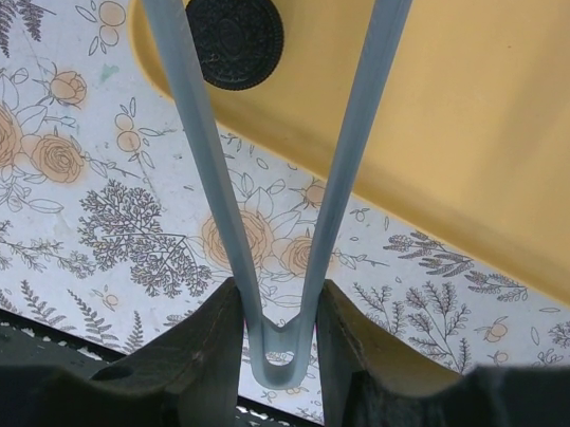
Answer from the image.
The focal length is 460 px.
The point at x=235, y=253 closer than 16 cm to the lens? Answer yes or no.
yes
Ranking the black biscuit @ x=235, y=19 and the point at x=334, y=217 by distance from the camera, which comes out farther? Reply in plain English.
The more distant is the black biscuit @ x=235, y=19.
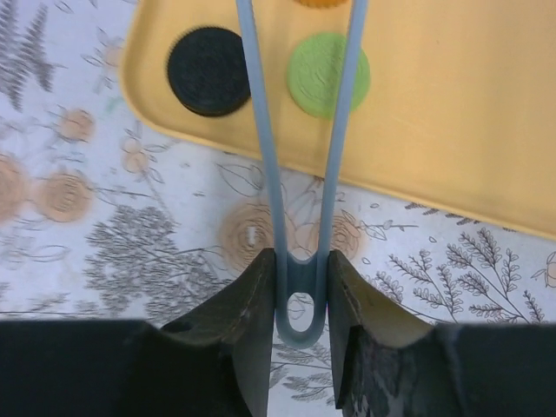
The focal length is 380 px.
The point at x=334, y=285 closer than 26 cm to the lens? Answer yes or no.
yes
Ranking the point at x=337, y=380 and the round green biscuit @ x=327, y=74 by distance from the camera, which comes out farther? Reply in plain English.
The more distant is the round green biscuit @ x=327, y=74.
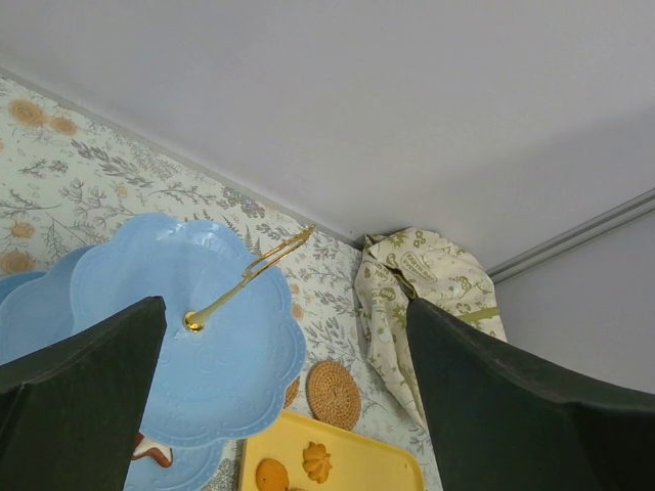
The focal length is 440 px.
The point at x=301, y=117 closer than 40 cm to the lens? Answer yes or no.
no
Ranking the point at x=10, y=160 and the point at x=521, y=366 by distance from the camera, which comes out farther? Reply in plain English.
The more distant is the point at x=10, y=160.
